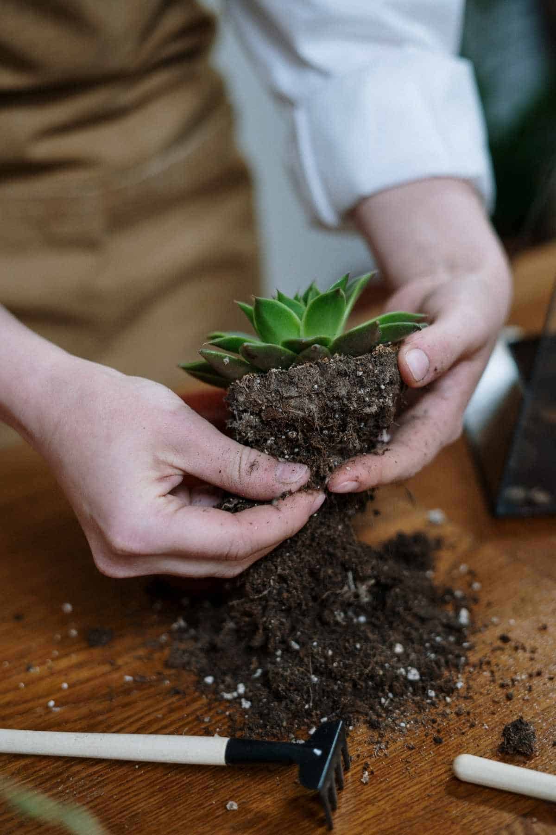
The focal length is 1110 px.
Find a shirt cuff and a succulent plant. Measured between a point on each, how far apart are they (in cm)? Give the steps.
Shirt cuff: pixel (389, 131), depth: about 67.8 cm
Succulent plant: pixel (298, 333), depth: about 53.4 cm
Difference across the image: about 14.7 cm
Depth difference = 67.8 - 53.4 = 14.4 cm
Straight-line distance = sqrt(difference across the image^2 + depth difference^2) = sqrt(14.7^2 + 14.4^2) = 20.6 cm
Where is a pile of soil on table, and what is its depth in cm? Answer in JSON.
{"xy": [327, 633], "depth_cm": 57.1}
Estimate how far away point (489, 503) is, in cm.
67.5
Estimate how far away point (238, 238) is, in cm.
89.0
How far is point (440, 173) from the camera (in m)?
0.675
